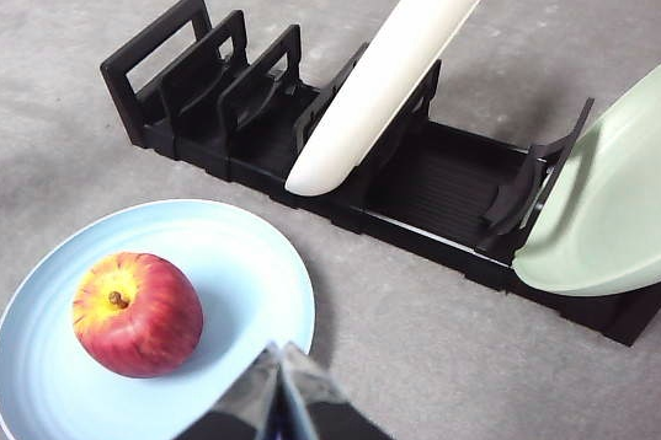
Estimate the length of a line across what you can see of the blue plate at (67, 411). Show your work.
True size ≈ 20.1 cm
Edges: (0, 421), (278, 232)
Size in the image = √((278 - 0)² + (421 - 232)²) = 336 px
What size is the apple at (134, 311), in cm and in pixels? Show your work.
True size ≈ 7.4 cm
Edges: (91, 268), (183, 360)
Size in the image = √((183 - 91)² + (360 - 268)²) = 130 px
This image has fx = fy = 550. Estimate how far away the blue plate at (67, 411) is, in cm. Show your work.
Depth = focal length × true size / size in the image = 550 × 20.1 / 336 = 32.9 cm
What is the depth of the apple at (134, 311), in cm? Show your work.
Depth = focal length × true size / size in the image = 550 × 7.4 / 130 = 31.3 cm
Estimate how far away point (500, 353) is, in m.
0.332
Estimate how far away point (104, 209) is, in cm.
44.0
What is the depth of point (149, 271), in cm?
30.7
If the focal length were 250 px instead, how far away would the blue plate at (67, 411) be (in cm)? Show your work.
Depth = focal length × true size / size in the image = 250 × 20.1 / 336 = 15.0 cm
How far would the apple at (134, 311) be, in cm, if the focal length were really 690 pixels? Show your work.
Depth = focal length × true size / size in the image = 690 × 7.4 / 130 = 39.3 cm
